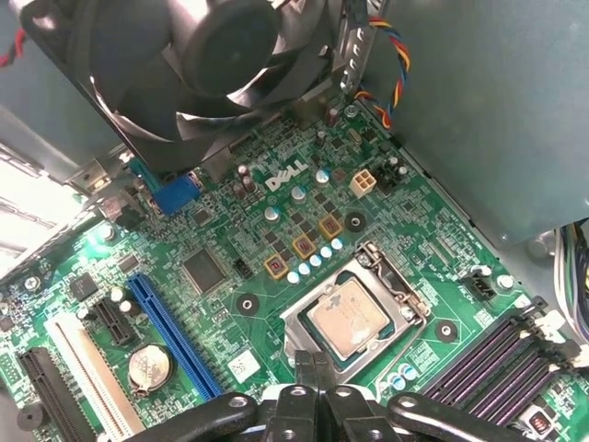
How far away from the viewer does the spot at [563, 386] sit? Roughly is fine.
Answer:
7 inches
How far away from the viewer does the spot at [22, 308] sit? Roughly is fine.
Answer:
7 inches
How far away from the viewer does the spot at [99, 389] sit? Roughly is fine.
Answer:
6 inches
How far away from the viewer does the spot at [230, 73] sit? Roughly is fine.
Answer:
5 inches
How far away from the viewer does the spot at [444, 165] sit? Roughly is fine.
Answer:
8 inches
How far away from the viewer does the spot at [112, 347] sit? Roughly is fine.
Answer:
7 inches
